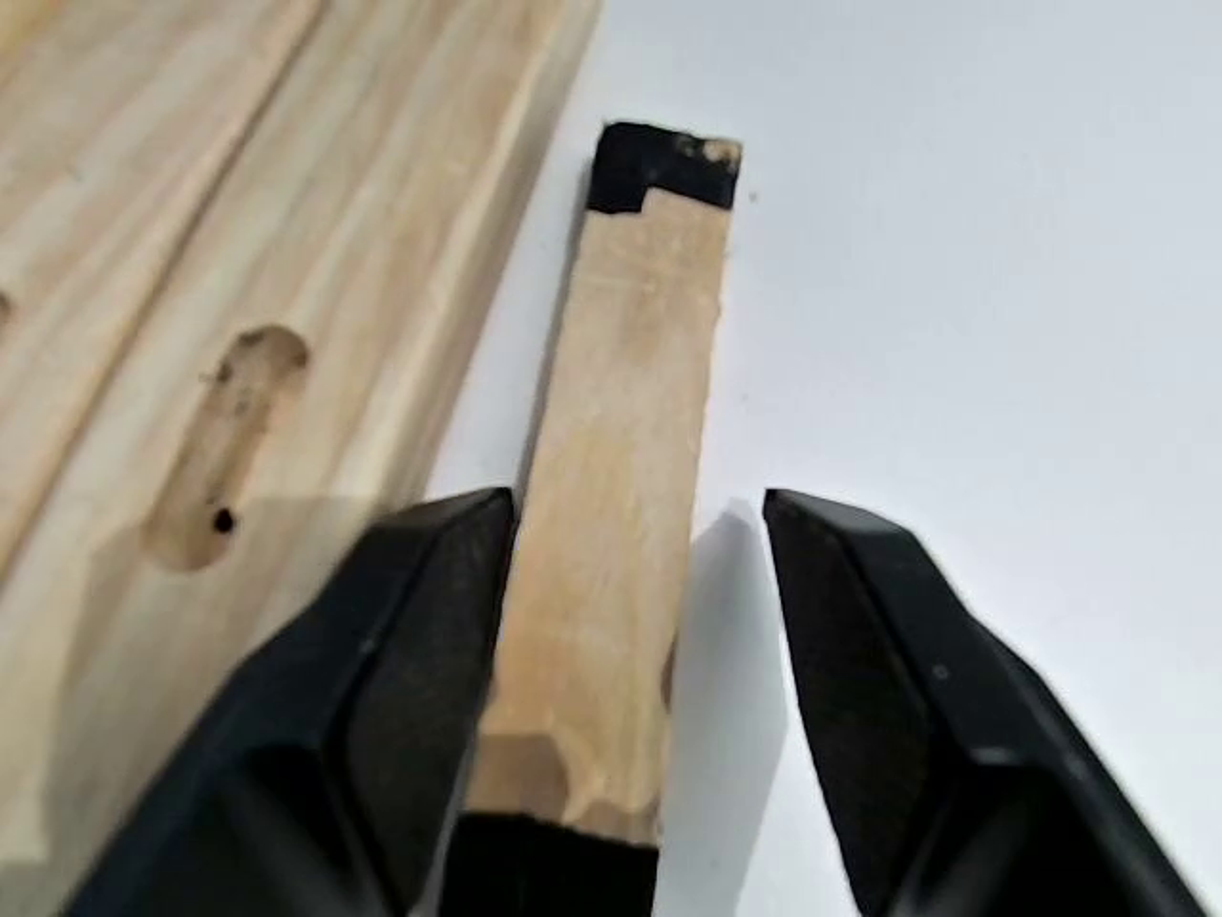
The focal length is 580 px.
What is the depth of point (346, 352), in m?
0.099
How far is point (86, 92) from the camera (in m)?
0.110
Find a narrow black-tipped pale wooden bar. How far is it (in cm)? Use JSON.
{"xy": [646, 325], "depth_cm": 10.3}
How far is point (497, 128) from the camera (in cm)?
11.6
